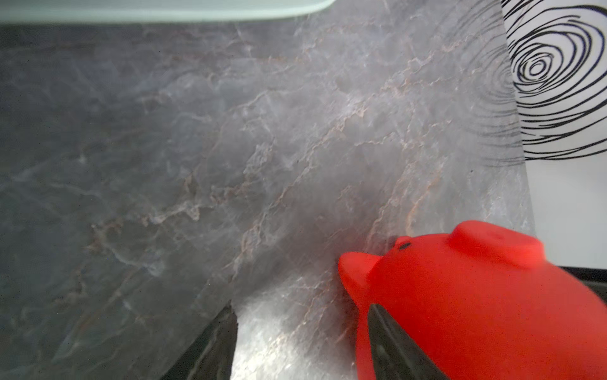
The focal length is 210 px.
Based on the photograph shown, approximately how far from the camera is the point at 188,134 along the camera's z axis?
9.6 centimetres

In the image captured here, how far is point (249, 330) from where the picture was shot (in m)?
0.106

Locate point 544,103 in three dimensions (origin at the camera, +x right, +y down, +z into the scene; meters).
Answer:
(0.410, -0.140, 0.359)

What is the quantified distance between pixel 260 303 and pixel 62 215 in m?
0.085

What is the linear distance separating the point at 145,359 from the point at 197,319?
0.069 ft

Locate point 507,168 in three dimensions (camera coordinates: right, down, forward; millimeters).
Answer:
(300, -32, 308)

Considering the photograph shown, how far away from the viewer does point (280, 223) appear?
0.117 metres

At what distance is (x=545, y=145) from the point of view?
0.371 metres

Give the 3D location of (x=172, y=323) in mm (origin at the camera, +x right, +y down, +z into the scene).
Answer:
(-54, 52, 89)

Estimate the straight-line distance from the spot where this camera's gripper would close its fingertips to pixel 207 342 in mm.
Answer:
40

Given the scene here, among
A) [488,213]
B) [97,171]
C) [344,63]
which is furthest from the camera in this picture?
[488,213]

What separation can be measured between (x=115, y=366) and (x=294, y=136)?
12.2cm

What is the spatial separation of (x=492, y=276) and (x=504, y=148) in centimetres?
31.4

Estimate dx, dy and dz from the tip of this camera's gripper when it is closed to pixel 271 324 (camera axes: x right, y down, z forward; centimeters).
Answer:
(-1.6, 1.5, 1.7)

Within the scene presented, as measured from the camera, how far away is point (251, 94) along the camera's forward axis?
0.112 metres

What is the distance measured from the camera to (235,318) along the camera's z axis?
9.4 cm

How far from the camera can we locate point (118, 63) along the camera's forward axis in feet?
0.276

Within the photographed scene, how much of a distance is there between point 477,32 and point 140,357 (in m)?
0.427

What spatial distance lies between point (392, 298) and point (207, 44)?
14.4cm

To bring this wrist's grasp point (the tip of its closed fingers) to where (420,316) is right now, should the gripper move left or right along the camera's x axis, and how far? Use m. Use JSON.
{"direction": "right", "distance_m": 0.049}

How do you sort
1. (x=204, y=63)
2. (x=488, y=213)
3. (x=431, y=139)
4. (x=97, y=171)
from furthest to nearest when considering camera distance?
(x=488, y=213) → (x=431, y=139) → (x=204, y=63) → (x=97, y=171)

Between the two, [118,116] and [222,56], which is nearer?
[118,116]

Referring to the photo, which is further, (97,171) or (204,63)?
(204,63)

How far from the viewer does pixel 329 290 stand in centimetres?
13.3

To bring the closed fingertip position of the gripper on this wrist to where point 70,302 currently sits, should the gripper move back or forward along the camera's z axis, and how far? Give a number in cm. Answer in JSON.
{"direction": "back", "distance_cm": 2.1}

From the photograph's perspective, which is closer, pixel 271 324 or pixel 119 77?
pixel 119 77

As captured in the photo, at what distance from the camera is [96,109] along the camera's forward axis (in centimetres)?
8.0
